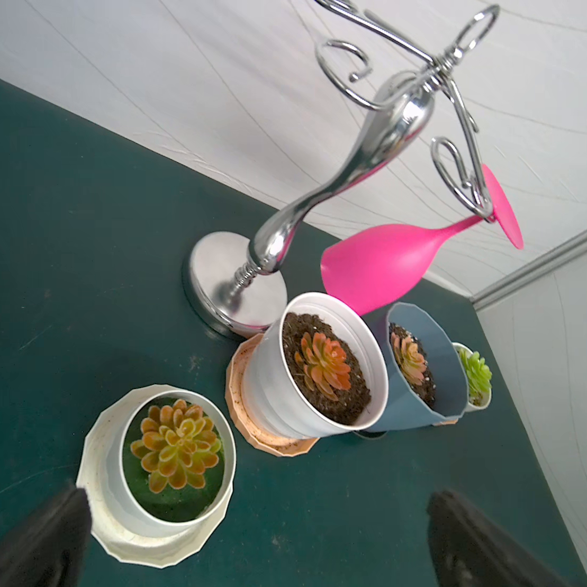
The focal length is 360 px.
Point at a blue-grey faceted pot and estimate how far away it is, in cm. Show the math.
Location: (407, 413)
Endpoints: (415, 305), (418, 427)
Apparent size = √((418 - 415)² + (427 - 305)²) = 122 px
Physical size ≈ 14.2 cm
Depth = focal length · physical size / apparent size = 360 · 14.2 / 122 = 41.9 cm
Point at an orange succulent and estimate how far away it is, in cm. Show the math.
Location: (322, 360)
Endpoints: (305, 374), (346, 355)
Apparent size = √((346 - 305)² + (374 - 355)²) = 45 px
Physical size ≈ 4.3 cm
Depth = focal length · physical size / apparent size = 360 · 4.3 / 45 = 34.4 cm
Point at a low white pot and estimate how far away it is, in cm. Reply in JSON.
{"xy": [280, 408], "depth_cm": 32.2}
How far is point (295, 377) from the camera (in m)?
0.34
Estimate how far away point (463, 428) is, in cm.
60.3
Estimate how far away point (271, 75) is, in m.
0.47
